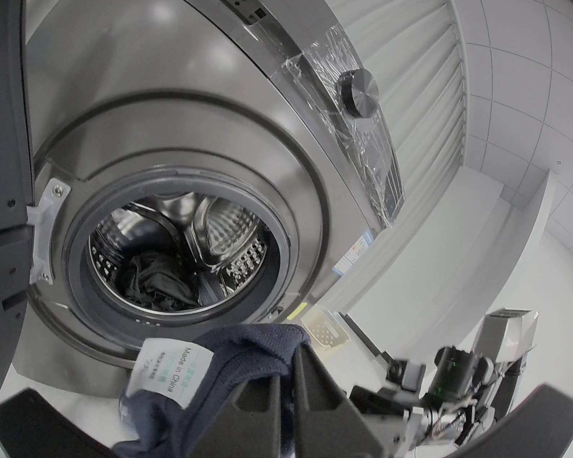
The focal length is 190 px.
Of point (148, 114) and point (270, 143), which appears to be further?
point (270, 143)

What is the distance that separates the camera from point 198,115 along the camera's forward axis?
14.2 cm

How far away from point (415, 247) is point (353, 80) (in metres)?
2.58

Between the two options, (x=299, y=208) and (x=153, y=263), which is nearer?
(x=299, y=208)

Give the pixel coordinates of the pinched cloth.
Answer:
(240, 351)

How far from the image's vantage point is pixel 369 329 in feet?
7.01

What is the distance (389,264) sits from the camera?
2294mm

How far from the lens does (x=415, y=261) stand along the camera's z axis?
2.10 meters

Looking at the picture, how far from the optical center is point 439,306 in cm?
180.2

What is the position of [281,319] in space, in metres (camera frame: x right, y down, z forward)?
(-0.011, 0.196, 0.381)

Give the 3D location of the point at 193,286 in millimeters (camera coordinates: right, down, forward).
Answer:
(-225, 138, 411)

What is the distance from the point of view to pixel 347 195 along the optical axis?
10.80 inches

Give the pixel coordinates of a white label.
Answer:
(170, 372)

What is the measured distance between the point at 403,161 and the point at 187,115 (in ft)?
5.29

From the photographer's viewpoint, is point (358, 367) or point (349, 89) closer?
point (349, 89)

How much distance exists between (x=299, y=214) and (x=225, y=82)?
182 millimetres

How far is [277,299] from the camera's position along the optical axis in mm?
343

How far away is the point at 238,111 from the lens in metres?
0.15

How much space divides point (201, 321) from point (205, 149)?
33.7 centimetres
